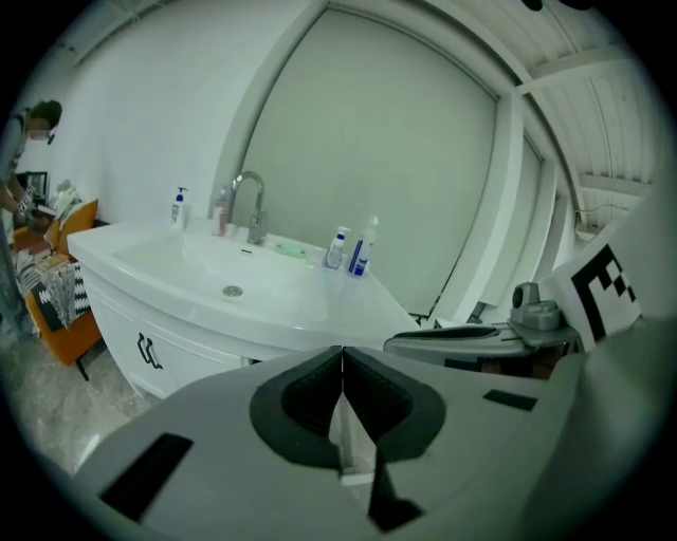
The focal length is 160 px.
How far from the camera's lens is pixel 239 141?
566 millimetres

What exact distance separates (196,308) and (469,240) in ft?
4.779

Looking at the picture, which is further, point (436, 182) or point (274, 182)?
point (436, 182)

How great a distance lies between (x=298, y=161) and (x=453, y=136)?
1.014 meters

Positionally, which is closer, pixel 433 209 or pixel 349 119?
pixel 349 119

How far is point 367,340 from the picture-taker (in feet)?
0.820

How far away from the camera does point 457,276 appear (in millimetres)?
1057

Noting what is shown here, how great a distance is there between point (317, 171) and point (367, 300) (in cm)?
69.3

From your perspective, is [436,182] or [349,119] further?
[436,182]

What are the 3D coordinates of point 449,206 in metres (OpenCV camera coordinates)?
(0.724, -0.416, 0.913)

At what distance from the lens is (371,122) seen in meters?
0.678

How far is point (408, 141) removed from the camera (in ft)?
2.420

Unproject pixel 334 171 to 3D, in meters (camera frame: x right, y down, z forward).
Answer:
(-0.032, -0.503, 0.754)

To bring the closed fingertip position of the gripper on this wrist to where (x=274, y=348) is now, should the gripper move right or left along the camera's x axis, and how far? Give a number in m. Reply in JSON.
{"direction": "left", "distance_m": 0.135}

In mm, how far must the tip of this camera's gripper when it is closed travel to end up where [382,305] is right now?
316

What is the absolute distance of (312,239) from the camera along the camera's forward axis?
0.859 metres

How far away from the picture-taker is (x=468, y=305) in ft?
3.271

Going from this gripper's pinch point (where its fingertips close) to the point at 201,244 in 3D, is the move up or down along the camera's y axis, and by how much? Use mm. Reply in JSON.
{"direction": "up", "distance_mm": 140}

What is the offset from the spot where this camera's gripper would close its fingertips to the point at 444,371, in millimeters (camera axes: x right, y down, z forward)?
(39, -7, -53)

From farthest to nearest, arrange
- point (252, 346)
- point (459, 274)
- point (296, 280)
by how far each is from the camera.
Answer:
1. point (459, 274)
2. point (296, 280)
3. point (252, 346)

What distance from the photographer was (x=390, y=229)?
0.912 m

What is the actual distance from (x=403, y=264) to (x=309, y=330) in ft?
2.996

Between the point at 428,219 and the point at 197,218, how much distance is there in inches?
49.56

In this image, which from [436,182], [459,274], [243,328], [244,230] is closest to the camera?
[243,328]

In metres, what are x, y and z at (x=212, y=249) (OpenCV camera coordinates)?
(-0.465, -0.067, 0.484)

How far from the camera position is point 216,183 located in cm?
54.8

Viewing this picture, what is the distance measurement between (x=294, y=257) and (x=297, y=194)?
39.2 cm
